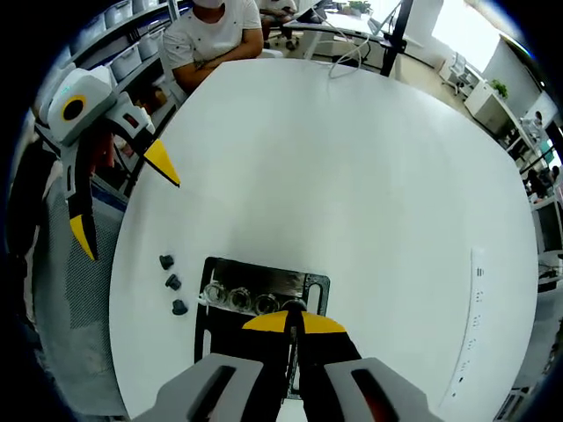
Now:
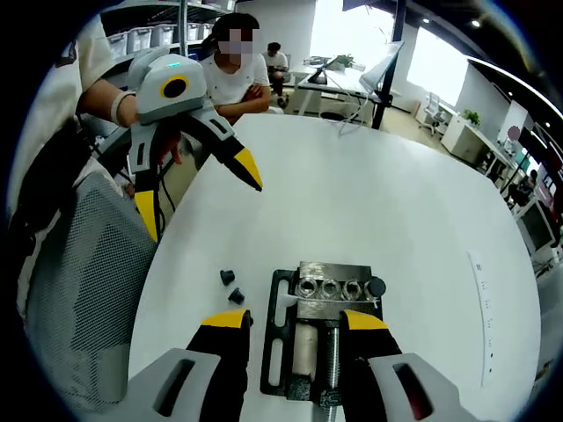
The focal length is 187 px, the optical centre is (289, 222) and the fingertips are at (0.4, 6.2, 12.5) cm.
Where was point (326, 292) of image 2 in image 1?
[235, 303]
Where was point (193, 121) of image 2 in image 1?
[109, 122]
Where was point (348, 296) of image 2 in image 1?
[258, 313]
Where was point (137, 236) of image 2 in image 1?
[108, 224]
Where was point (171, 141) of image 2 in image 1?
[97, 150]
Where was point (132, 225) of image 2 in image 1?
[102, 216]
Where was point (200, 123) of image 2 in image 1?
[114, 122]
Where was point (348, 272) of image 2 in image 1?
[268, 281]
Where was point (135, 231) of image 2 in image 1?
[105, 221]
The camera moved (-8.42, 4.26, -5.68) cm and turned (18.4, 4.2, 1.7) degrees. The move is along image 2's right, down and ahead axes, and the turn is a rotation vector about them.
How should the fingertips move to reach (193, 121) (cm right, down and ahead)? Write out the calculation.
Same point in image 1: (109, 122)
Lens distortion: too large to triangulate
Depth ≈ 16.9 cm
Right of the camera ≈ -11.0 cm
Down from the camera ≈ -11.5 cm
From the fingertips = (right, down, depth) − fingertips = (-11.0, -11.5, 16.9) − (0.4, 6.2, 12.5) = (-11.4, -17.7, 4.4) cm
Between the fingers? no
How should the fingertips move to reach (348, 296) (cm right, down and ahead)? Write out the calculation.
Same point in image 1: (258, 313)
Lens distortion: small
With the camera's turn undone = (258, 313) rotated by (-18.4, -4.2, -1.7) degrees = (238, 409)
Shift in y = 409 − 296 = 113 px
Pixels from centre = 409 − 222 = 187 px
Depth = (focal length × move down − pixels from centre × move ahead) ÷ shift = (187 × 4.26 − 187 × (-5.68)) ÷ 113 = (796.62 − (-1062.16)) ÷ 113 = 1858.78 ÷ 113 = 16.4 cm
Right of the camera ≈ 5.7 cm
Down from the camera ≈ 7.2 cm
From the fingertips = (right, down, depth) − fingertips = (5.7, 7.2, 16.4) − (0.4, 6.2, 12.5) = (5.3, 1.0, 3.9) cm
Between the fingers? no
